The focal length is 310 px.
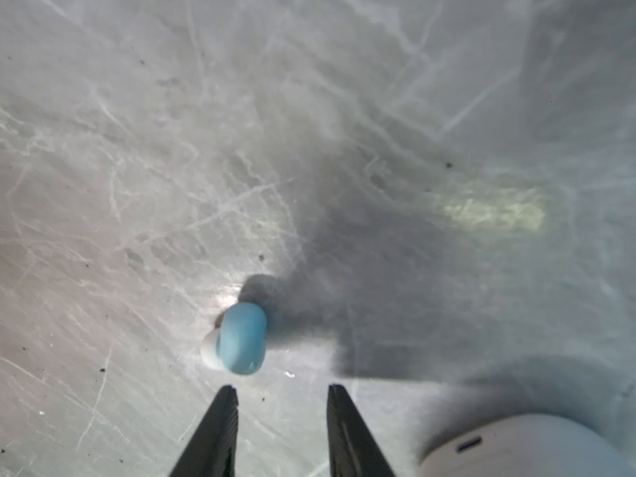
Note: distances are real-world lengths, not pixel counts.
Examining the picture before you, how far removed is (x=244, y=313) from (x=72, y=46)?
8.8 centimetres

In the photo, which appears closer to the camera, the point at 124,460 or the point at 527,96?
the point at 527,96

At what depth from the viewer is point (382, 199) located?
0.278ft

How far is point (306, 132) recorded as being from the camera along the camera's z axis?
8.1 centimetres

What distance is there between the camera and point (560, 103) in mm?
73

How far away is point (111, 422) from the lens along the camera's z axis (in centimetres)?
13.7

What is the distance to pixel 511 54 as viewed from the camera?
0.230 ft

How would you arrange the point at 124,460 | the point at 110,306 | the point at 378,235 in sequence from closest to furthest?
1. the point at 378,235
2. the point at 110,306
3. the point at 124,460

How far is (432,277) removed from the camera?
9.1cm

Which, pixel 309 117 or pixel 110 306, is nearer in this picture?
pixel 309 117

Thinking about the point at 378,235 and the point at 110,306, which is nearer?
the point at 378,235

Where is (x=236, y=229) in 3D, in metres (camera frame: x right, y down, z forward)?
(-0.025, -0.003, 0.094)

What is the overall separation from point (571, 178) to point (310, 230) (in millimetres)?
62

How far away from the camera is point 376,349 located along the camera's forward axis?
102 millimetres

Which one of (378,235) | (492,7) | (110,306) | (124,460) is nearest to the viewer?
(492,7)

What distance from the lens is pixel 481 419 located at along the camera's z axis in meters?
0.106

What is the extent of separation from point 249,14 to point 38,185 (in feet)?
0.297

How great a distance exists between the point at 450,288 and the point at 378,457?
1.72 inches

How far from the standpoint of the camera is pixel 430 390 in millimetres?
105

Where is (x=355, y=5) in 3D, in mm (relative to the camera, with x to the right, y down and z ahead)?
(8, -49, 70)

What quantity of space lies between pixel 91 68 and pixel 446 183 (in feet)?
0.335

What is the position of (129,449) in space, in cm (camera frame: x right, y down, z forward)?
(-8.8, 9.2, 14.2)
